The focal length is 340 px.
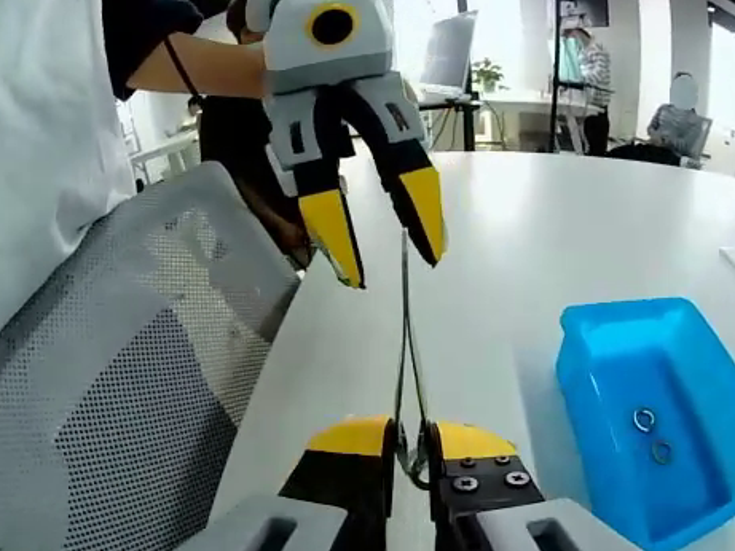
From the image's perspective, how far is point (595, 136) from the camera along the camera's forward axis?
6.276 feet

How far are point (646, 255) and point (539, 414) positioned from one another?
0.280m

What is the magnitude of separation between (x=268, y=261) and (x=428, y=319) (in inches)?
6.72

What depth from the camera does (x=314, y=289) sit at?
34.1 cm

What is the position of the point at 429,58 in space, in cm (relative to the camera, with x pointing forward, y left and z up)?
(89.4, -17.4, 68.9)

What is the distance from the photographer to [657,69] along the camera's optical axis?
7.405 feet

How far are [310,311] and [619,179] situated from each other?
0.638m

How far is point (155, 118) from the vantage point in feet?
12.190

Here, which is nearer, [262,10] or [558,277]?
[262,10]

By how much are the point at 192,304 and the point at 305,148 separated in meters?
0.176

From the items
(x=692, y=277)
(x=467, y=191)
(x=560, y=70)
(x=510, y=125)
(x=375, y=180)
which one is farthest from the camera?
(x=510, y=125)

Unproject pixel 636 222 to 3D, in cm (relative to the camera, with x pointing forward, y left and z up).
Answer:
(37.1, -38.8, 7.8)

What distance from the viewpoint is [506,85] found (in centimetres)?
299.0

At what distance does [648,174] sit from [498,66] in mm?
2758

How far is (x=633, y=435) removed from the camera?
0.149 meters

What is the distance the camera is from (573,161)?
62.6 cm

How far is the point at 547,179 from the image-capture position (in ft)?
1.749

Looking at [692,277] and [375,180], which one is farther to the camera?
[375,180]

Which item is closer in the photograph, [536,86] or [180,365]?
[180,365]

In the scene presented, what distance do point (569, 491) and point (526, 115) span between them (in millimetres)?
2942

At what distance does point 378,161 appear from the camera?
170 millimetres

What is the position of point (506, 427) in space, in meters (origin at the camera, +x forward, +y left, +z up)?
(0.186, -0.085, -0.098)

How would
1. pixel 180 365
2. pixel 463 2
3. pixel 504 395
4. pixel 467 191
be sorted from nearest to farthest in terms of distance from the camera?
pixel 504 395
pixel 180 365
pixel 467 191
pixel 463 2
